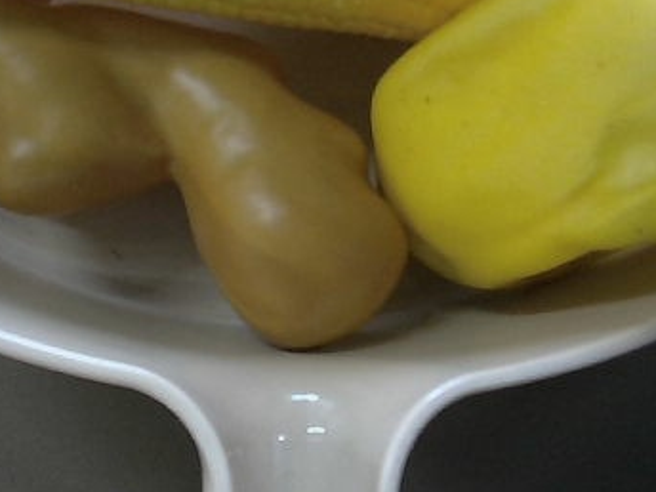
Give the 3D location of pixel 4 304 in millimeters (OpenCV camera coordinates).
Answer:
(-57, 10, 153)

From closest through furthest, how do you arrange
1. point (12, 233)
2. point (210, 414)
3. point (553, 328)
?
point (210, 414) < point (553, 328) < point (12, 233)

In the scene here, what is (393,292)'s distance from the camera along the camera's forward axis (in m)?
0.196

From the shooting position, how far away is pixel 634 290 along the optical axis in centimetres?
17.4

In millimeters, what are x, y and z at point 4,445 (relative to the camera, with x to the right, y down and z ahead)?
(-72, 44, 189)

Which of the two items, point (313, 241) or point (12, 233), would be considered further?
point (12, 233)

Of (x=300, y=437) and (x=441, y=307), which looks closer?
(x=300, y=437)

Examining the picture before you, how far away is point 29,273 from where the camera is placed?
0.603 feet

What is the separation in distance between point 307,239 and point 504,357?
41 millimetres

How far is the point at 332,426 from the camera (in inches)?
5.45

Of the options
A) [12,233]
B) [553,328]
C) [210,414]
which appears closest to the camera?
[210,414]

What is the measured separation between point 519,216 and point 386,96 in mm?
35

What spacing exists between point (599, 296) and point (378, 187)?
0.048 metres

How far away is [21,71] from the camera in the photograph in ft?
0.539

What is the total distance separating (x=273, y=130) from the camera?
0.171 m

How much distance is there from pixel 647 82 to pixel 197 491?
0.397ft

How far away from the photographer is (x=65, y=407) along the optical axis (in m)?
0.192

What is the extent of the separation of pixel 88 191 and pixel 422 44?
68 millimetres

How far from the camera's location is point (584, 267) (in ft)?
0.625

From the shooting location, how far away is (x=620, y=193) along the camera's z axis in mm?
156

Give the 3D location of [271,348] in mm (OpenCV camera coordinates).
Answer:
(-11, 20, 176)

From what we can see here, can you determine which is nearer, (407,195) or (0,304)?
(0,304)

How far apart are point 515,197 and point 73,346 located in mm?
81
